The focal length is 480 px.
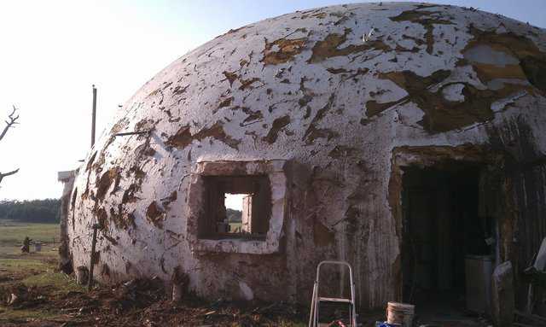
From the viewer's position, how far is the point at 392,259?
5.49 metres

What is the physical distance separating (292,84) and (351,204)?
71.5 inches

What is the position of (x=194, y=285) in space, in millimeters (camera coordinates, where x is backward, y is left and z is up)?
(-6203, 1018, -1573)

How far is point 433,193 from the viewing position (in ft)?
25.6

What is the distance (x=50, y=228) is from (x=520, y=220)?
115 ft

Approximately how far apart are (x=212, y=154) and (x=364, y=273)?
243 cm

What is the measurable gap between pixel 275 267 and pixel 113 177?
3.09 meters

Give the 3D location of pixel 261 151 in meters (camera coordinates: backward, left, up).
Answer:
(-6.06, 0.15, 0.15)

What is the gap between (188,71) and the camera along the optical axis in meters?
7.71

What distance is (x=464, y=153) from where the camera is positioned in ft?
18.3

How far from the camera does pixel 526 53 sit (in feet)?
21.7

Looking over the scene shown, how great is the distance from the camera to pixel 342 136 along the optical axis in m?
5.83

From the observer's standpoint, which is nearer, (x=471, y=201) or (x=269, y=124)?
(x=269, y=124)

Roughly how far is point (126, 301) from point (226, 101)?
2.94 meters

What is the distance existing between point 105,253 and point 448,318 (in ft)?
16.0

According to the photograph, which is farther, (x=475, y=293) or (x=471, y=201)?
(x=471, y=201)

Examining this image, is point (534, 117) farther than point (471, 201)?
No

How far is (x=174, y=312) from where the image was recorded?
5863mm

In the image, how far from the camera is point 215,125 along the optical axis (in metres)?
6.47

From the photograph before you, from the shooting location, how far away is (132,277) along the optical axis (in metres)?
6.78

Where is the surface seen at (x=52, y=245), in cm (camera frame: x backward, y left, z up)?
(-2067, 948, -352)
